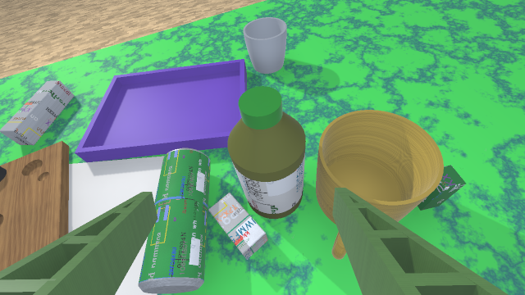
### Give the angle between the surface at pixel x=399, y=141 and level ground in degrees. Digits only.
89

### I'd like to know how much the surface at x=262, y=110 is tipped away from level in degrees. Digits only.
0

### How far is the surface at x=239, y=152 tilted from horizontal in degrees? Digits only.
55

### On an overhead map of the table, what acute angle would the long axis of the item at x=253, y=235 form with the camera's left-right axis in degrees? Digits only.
49

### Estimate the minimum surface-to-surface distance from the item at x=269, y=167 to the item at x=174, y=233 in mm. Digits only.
37

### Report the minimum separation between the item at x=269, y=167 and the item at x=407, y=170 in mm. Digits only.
12

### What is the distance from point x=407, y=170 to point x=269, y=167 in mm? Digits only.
153

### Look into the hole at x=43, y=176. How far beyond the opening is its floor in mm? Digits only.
3

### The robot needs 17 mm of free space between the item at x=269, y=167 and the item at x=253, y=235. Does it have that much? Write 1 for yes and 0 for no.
0

